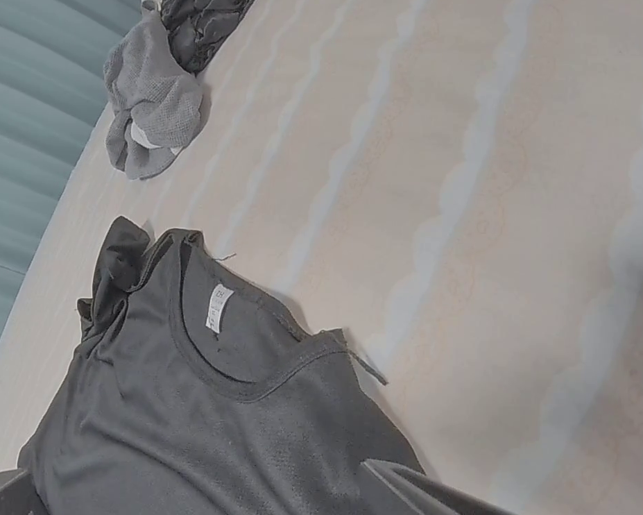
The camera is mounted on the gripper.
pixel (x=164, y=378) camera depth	237 millimeters
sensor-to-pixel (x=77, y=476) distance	259 millimeters
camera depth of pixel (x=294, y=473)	151 millimeters
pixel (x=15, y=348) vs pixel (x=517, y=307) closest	pixel (x=517, y=307)
